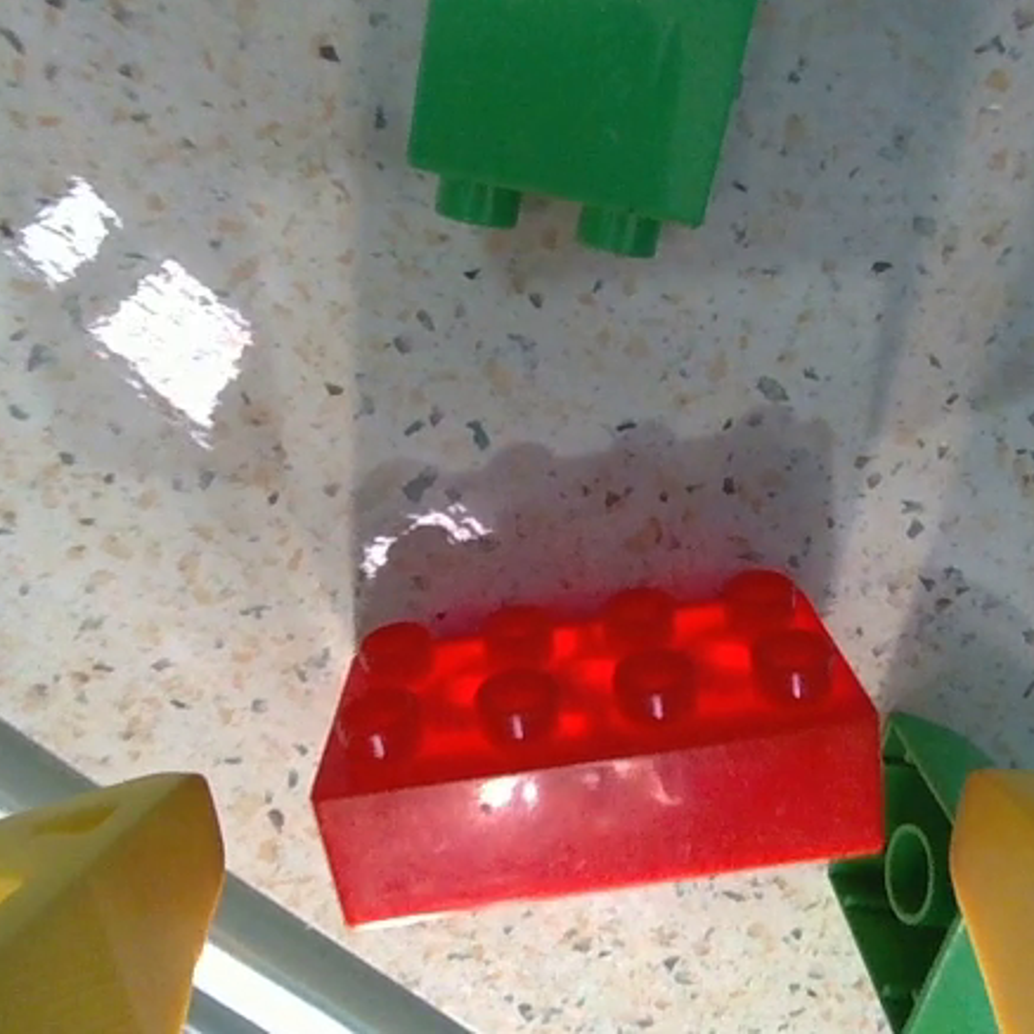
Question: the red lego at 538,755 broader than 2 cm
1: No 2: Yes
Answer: 2

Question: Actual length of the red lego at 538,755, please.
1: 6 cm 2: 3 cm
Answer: 1

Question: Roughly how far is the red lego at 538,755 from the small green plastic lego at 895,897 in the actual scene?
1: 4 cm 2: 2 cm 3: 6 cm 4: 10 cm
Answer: 3

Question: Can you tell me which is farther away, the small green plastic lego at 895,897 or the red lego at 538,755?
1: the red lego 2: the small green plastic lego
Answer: 2

